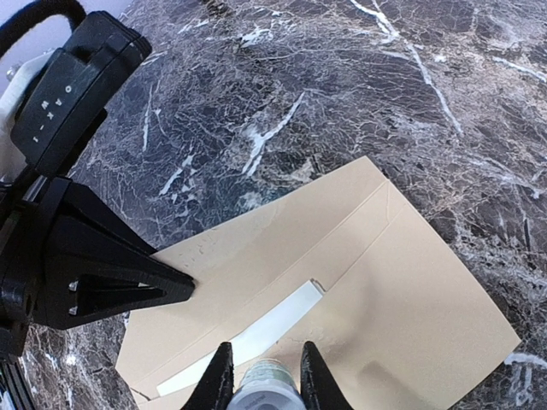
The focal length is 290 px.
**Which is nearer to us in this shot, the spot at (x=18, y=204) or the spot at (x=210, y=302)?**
The spot at (x=18, y=204)

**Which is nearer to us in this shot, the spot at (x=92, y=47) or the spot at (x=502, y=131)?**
The spot at (x=92, y=47)

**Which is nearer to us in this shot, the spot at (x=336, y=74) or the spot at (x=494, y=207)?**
The spot at (x=494, y=207)

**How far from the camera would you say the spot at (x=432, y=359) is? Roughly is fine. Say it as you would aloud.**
Eleven centimetres

